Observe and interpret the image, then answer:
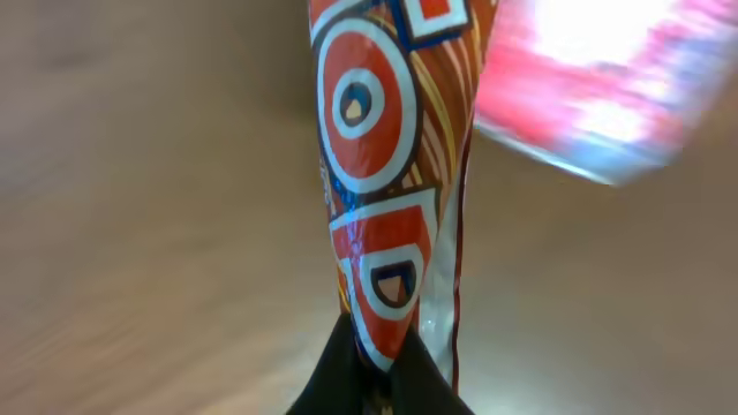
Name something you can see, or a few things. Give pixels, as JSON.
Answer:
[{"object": "blurred pink pack", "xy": [588, 93]}, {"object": "orange patterned packet", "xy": [386, 197]}]

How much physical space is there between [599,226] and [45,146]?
0.353 meters

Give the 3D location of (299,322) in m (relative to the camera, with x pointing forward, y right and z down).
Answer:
(0.232, -0.041, 0.072)

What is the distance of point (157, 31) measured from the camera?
23.9 cm

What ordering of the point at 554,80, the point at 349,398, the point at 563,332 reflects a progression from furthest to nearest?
the point at 563,332
the point at 554,80
the point at 349,398

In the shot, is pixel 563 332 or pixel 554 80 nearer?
pixel 554 80

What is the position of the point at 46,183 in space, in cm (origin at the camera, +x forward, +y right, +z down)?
(24.3, -20.9, -1.4)

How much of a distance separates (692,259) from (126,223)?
0.347m

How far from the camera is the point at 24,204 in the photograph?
0.244 meters

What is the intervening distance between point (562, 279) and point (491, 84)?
0.403ft

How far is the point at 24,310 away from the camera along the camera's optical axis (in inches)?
9.59

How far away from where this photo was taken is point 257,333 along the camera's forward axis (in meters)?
0.234

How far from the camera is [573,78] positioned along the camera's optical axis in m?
0.177

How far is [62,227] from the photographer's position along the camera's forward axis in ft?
0.795

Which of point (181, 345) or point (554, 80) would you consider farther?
point (181, 345)

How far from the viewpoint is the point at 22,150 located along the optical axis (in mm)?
244

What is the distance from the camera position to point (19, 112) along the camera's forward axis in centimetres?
24.4
